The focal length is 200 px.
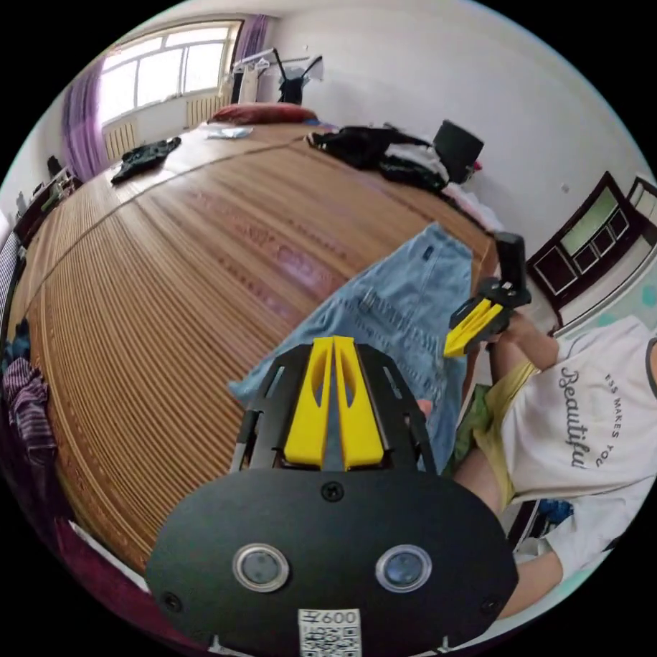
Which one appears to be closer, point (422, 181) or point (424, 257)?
point (424, 257)

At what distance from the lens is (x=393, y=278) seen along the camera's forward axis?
686 mm

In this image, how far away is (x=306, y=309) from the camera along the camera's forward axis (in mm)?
577

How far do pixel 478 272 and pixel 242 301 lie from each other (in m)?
1.182

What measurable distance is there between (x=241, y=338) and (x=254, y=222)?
49.5 cm

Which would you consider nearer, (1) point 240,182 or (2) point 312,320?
(2) point 312,320

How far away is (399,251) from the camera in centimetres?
79.1

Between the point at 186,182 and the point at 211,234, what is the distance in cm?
59.7

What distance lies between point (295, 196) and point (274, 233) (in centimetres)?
33.0

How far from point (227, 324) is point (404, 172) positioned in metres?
1.620

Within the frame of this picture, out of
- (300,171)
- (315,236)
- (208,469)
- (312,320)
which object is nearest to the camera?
(208,469)

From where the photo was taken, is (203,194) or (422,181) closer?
(203,194)

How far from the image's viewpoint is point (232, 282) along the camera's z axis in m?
0.564

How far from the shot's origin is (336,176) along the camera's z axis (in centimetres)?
107.5

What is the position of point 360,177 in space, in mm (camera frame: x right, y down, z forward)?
(207, -1014, 1142)

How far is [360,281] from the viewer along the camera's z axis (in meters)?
0.635

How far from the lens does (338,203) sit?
90.8 cm

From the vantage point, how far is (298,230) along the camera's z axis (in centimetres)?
73.8

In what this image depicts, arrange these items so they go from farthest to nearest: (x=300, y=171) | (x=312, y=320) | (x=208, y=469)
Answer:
(x=300, y=171)
(x=312, y=320)
(x=208, y=469)

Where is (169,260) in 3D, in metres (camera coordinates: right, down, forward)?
(-0.538, -0.239, 0.546)

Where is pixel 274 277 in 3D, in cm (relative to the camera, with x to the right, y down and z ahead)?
(-16.7, -15.7, 60.6)

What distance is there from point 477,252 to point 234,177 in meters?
1.500

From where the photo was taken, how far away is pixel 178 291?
506 mm
